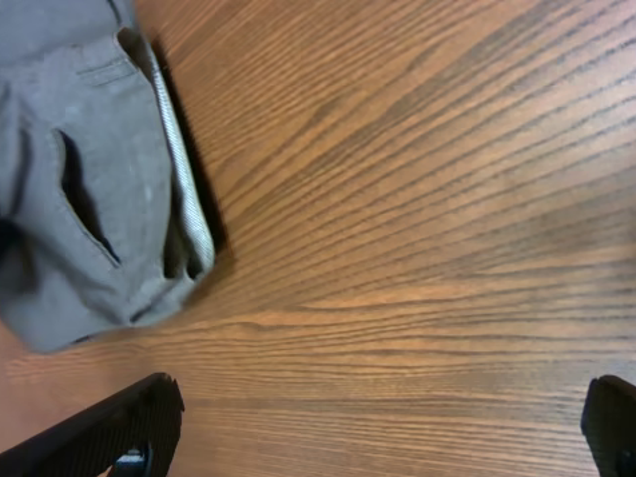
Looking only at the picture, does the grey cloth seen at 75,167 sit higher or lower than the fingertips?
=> Higher.
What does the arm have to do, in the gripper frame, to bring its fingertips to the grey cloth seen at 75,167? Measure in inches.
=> Left 10.4 inches; down 1.0 inches; forward 11.3 inches.
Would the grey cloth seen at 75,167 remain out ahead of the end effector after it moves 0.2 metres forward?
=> Yes.
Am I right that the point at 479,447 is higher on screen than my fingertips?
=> No.
